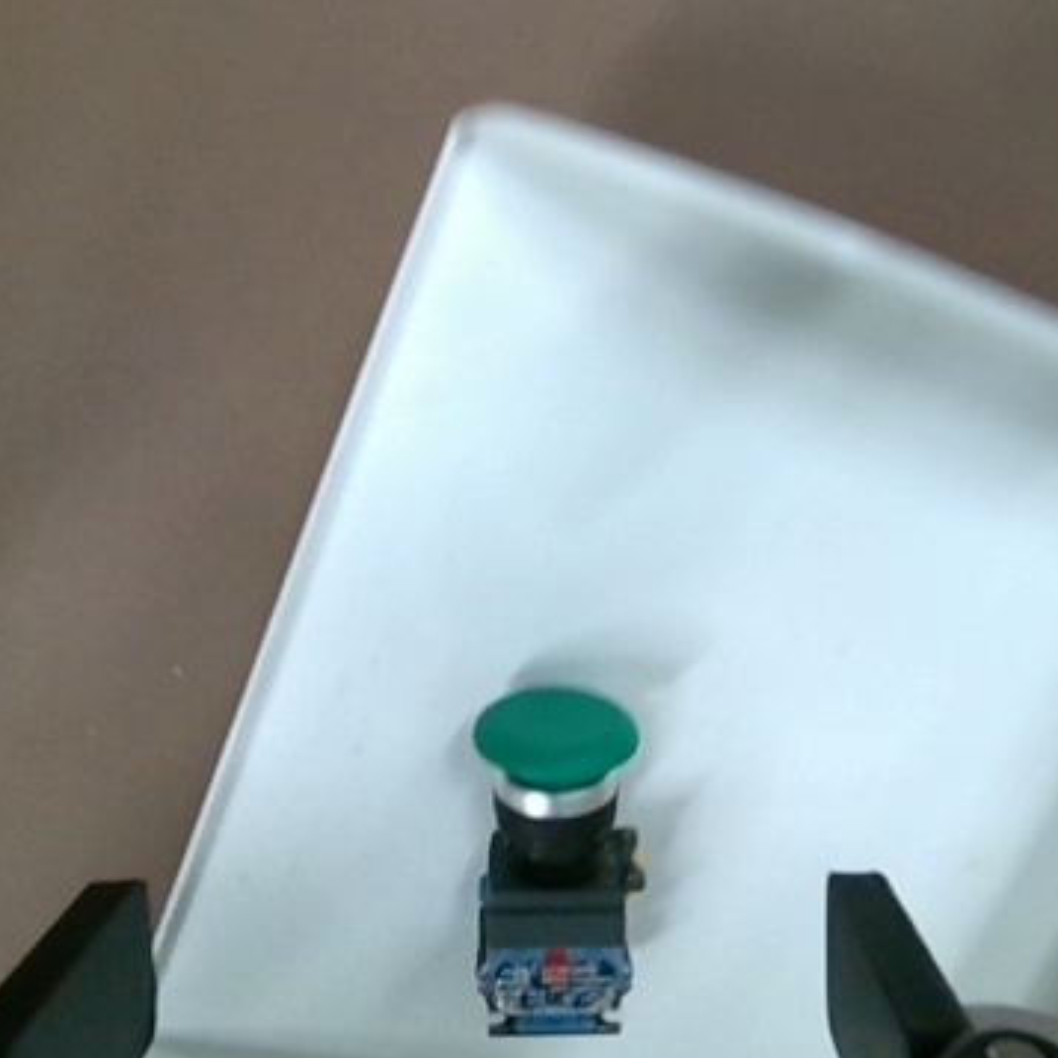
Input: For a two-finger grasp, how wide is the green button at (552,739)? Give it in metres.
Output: ~0.037m
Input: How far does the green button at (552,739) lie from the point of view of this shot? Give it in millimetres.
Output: ~261mm
